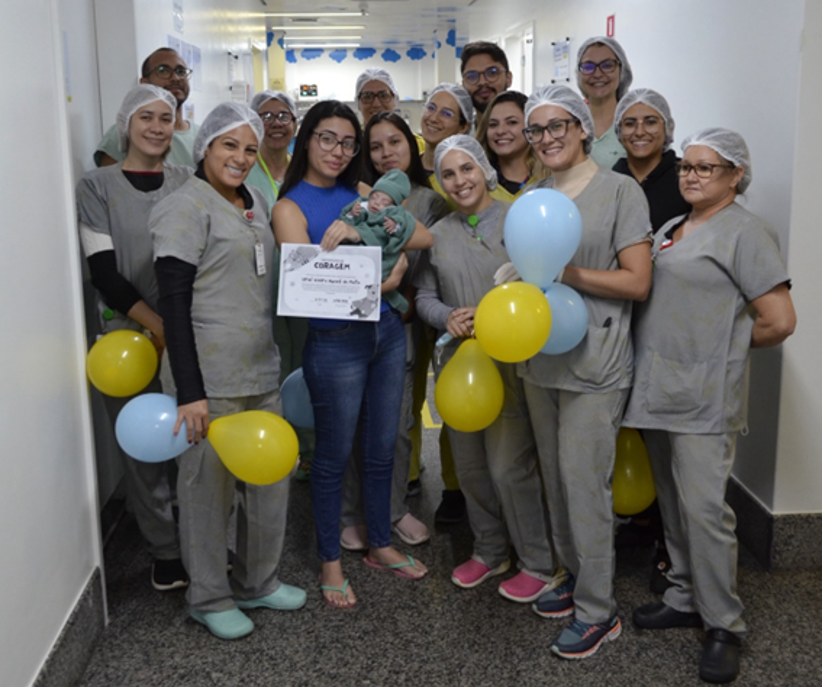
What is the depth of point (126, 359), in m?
2.191
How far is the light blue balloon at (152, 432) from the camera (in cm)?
201.6
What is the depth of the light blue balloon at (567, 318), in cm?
198.0
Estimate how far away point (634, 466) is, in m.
2.373
